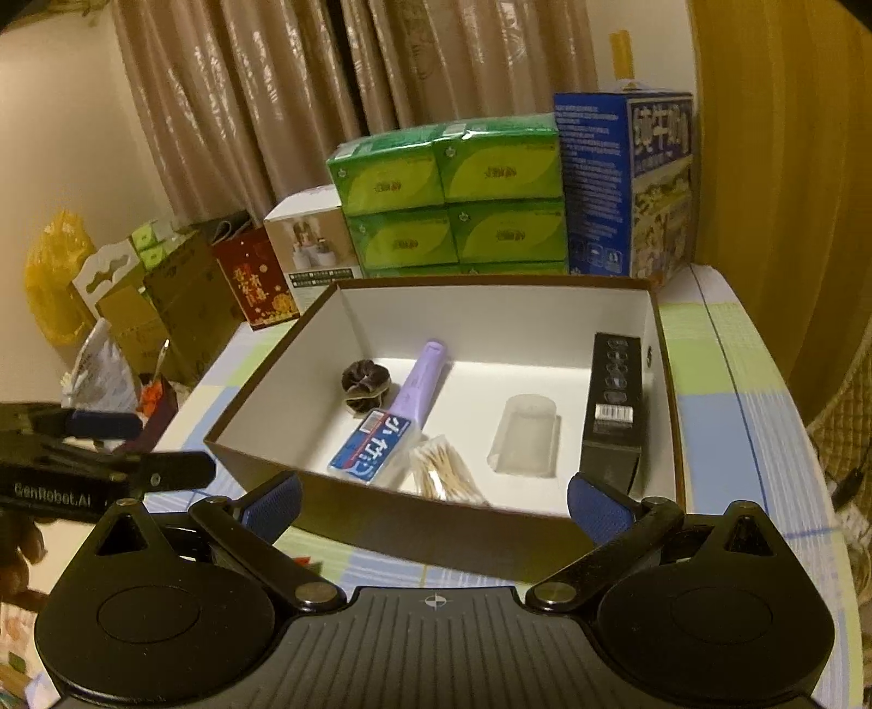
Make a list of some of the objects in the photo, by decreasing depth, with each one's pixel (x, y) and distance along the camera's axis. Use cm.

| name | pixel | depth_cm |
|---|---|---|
| red gift box | [248, 260] | 54.3 |
| white product box | [307, 232] | 49.8 |
| green tissue pack | [421, 236] | 47.4 |
| green tissue pack | [557, 267] | 46.0 |
| green tissue pack | [506, 231] | 44.4 |
| open cardboard box | [504, 337] | 42.7 |
| dark brown hair tie | [365, 383] | 42.4 |
| green tissue pack | [392, 170] | 41.5 |
| green tissue pack | [515, 157] | 37.5 |
| blue carton | [627, 156] | 33.4 |
| black box | [613, 436] | 26.3 |

